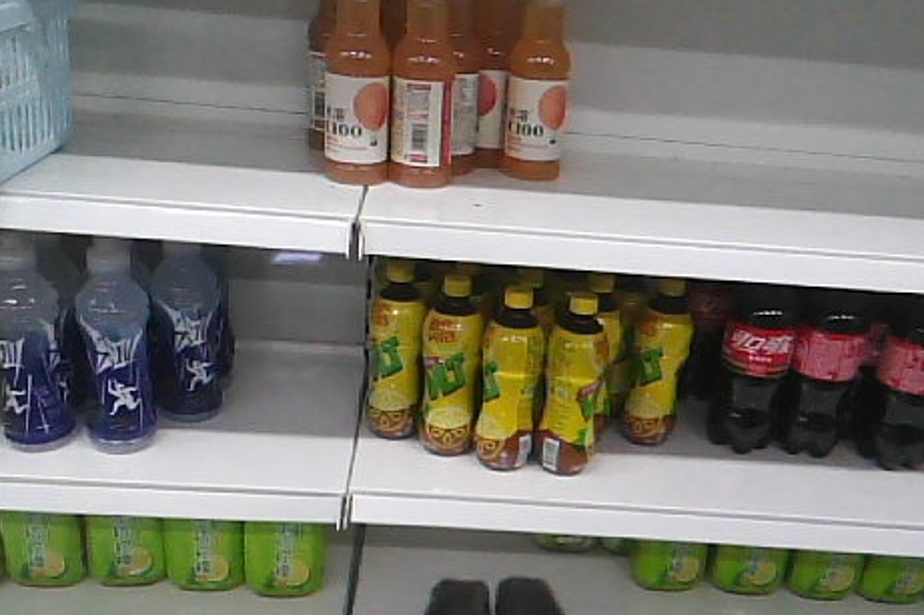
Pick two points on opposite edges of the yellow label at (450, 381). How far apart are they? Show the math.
Physical size ≈ 5.5 cm
Edges: (426, 381), (476, 382)
Size in the image = √((476 - 426)² + (382 - 381)²) = 50 px
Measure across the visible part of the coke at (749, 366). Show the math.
Physical size ≈ 6.9 cm
Edges: (722, 361), (783, 373)
Size in the image = √((783 - 722)² + (373 - 361)²) = 62 px
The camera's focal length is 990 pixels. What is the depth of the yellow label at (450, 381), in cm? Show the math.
Distance from the camera = focal length · physical size / size in the image = 990 · 5.5 / 50 = 108.9 cm
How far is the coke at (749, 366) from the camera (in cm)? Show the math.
Distance from the camera = focal length · physical size / size in the image = 990 · 6.9 / 62 = 110.2 cm
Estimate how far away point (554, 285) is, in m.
1.067
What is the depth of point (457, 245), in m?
0.913
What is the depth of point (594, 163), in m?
1.168
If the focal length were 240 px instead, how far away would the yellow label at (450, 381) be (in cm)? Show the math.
Distance from the camera = focal length · physical size / size in the image = 240 · 5.5 / 50 = 26.4 cm
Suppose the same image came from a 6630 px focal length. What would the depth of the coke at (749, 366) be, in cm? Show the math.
Distance from the camera = focal length · physical size / size in the image = 6630 · 6.9 / 62 = 737.9 cm
